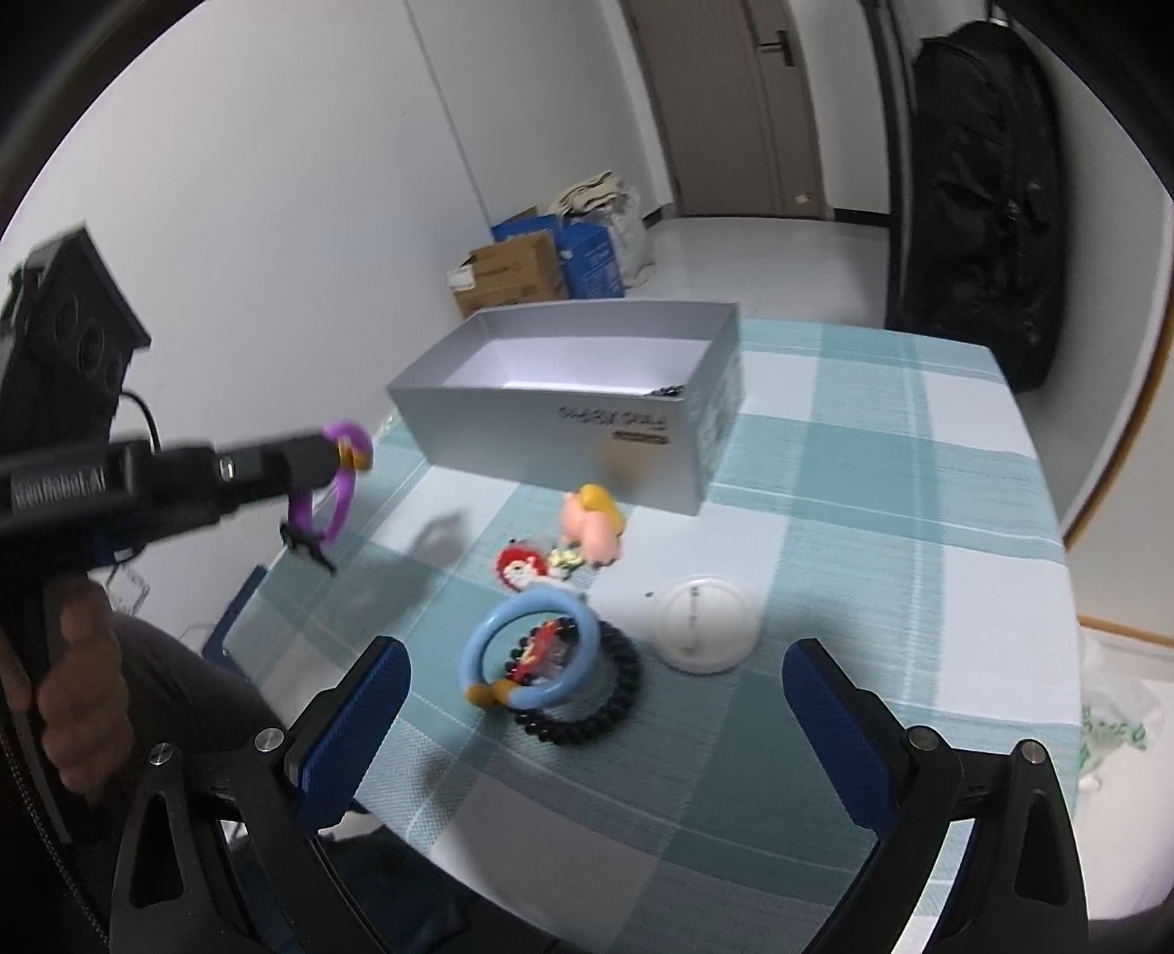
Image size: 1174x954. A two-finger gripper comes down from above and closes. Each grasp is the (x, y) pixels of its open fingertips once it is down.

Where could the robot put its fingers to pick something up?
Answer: [[484, 572], [621, 703]]

